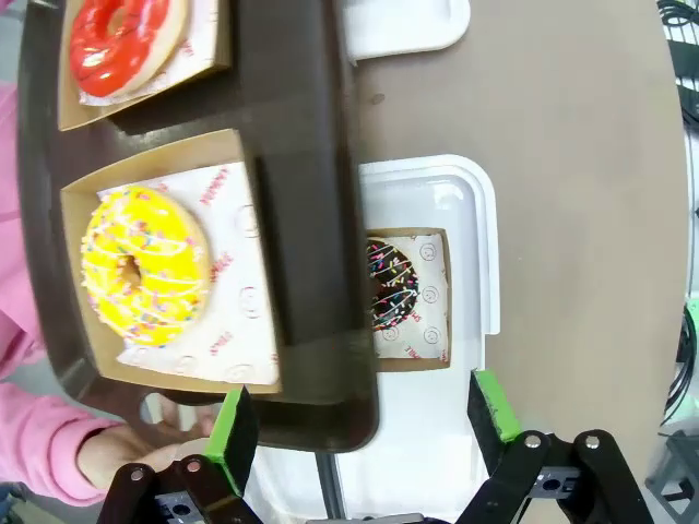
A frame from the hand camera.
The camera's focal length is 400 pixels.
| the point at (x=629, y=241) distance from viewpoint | 35.3 cm |
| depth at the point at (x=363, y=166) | 36.8 cm |
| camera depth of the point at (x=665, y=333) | 36.1 cm |
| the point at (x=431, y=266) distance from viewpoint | 38.8 cm |
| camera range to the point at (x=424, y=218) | 38.1 cm |
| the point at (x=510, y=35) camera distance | 33.4 cm |
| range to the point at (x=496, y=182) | 37.1 cm |
